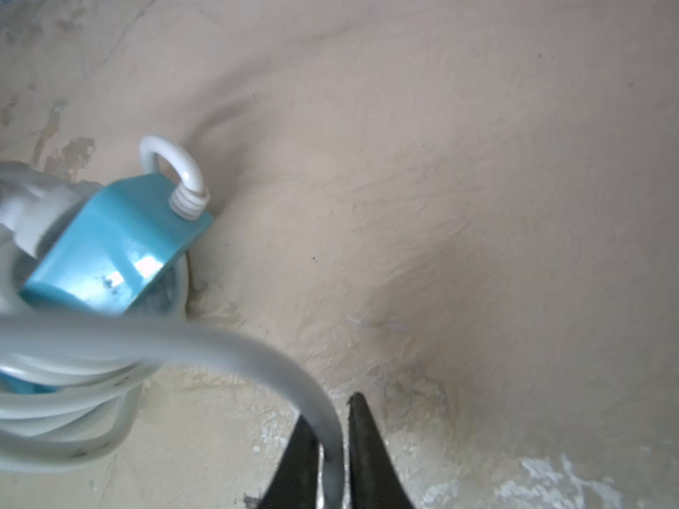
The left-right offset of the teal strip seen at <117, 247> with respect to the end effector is 3.2 inches left.
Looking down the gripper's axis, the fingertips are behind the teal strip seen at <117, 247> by 1.2 inches.
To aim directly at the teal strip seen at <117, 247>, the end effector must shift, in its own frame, up.
